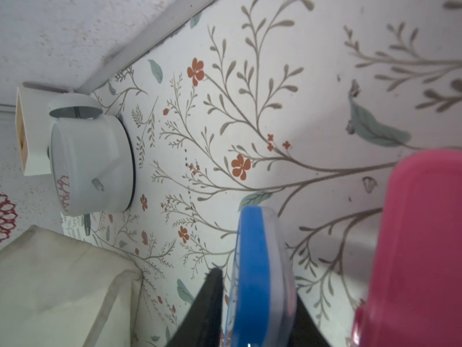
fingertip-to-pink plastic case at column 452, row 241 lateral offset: 6.8 cm to the right
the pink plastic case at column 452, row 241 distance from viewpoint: 6.4 cm
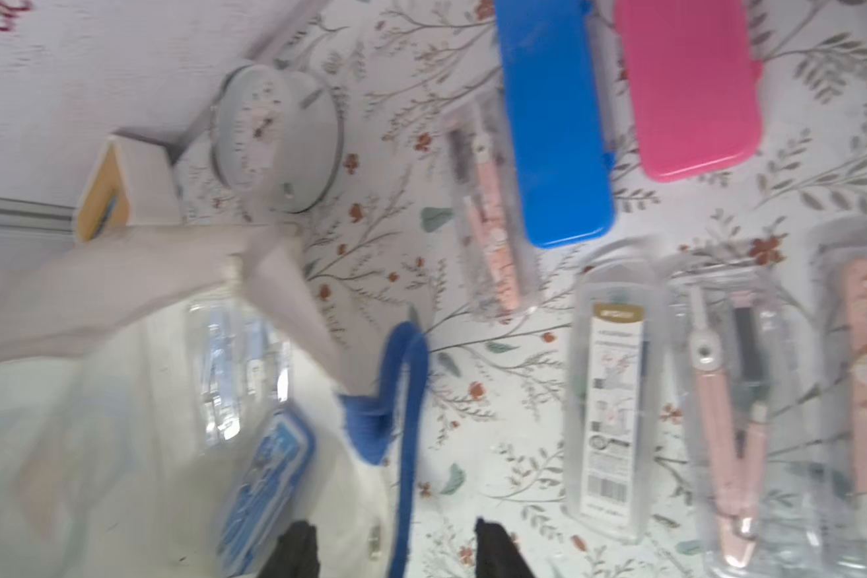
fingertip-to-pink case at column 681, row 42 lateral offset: 14.2 cm to the right
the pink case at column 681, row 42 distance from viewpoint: 22.2 cm
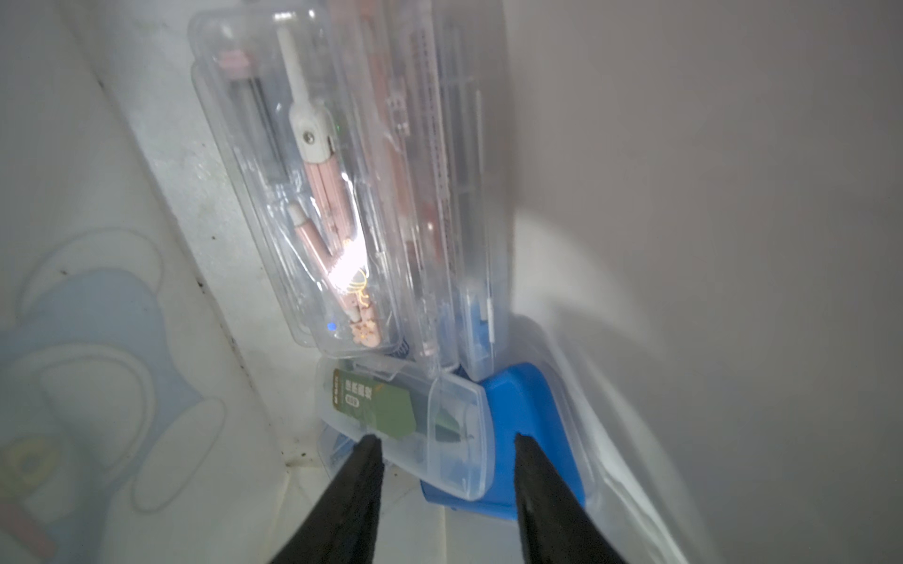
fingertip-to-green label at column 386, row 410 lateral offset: 3.0 cm to the left
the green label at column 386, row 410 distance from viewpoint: 15.1 cm
